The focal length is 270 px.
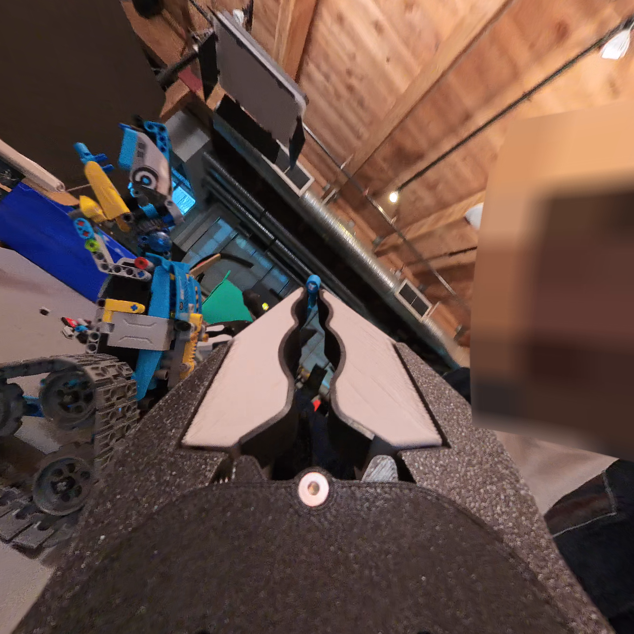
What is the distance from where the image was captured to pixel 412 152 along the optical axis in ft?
9.784

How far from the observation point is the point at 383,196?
3.839 metres

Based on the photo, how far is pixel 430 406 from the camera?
0.072 meters

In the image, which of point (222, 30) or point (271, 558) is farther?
point (222, 30)

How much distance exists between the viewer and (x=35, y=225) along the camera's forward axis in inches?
18.03

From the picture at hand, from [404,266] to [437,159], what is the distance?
229.7 cm

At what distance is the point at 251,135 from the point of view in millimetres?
882

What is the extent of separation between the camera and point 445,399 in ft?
0.246

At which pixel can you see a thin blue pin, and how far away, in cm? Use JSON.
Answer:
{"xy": [312, 291], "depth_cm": 13.6}

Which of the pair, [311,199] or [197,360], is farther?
[311,199]

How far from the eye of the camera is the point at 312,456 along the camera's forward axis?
1.442 feet

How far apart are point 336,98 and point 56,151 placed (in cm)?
359.5

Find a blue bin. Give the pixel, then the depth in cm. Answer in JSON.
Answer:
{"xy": [37, 233], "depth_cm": 46.1}

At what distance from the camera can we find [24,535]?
0.446 ft

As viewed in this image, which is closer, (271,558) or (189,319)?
(271,558)

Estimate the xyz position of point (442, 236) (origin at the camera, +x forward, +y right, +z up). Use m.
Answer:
(3.723, 1.754, 1.121)

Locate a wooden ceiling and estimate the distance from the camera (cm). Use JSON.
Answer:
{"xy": [394, 86], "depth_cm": 254.3}

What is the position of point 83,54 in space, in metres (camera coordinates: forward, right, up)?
(0.358, -0.314, 0.353)

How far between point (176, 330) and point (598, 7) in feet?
9.158

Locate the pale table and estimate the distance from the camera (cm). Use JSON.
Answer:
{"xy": [31, 308], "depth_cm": 33.3}

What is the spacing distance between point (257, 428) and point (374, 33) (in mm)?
3389
